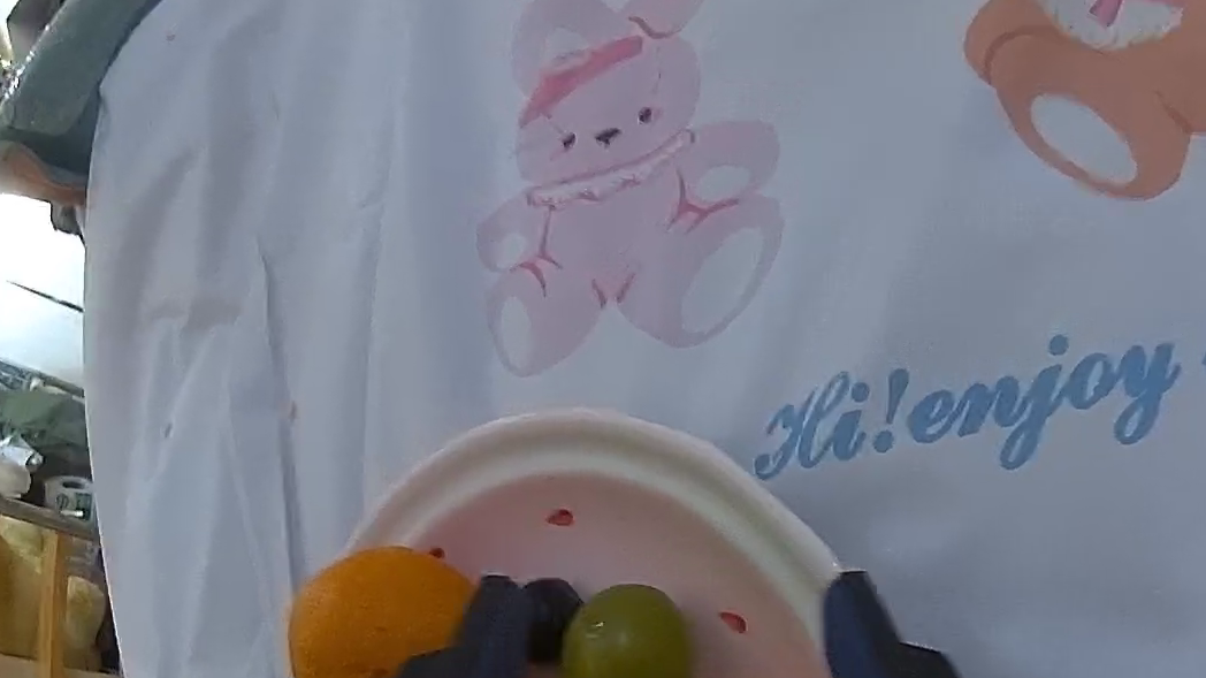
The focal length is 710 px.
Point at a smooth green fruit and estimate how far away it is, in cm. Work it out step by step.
Pixel: (628, 648)
Opposite edges: (560, 652), (694, 652)
Span in the image = 694 − 560 = 134 px
Actual span ≈ 3.1 cm
Depth = focal length × actual span ÷ span in the image = 710 × 3.1 ÷ 134 = 16.4 cm
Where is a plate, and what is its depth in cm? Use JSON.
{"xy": [761, 510], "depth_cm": 14.0}
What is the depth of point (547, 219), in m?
0.221
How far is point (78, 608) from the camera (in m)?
1.224
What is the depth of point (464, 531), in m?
0.196
